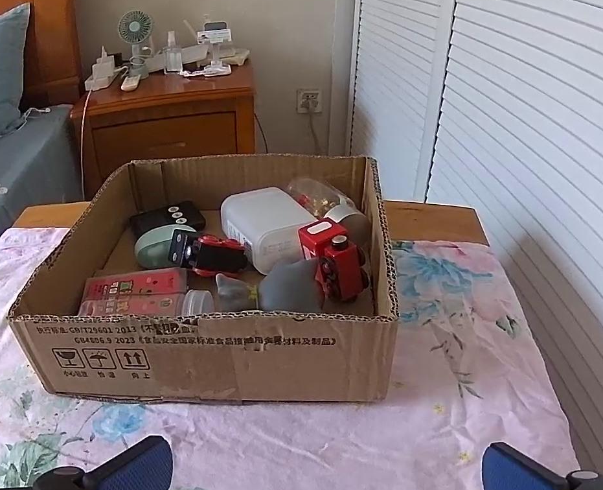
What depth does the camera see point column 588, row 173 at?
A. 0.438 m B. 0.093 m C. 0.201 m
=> A. 0.438 m
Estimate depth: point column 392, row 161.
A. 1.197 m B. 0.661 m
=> A. 1.197 m
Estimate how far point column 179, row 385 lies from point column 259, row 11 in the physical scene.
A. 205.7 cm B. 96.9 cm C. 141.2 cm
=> C. 141.2 cm
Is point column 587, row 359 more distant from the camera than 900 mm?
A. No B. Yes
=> A. No
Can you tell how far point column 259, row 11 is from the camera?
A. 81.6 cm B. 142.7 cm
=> B. 142.7 cm
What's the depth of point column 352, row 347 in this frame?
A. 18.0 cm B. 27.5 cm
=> B. 27.5 cm
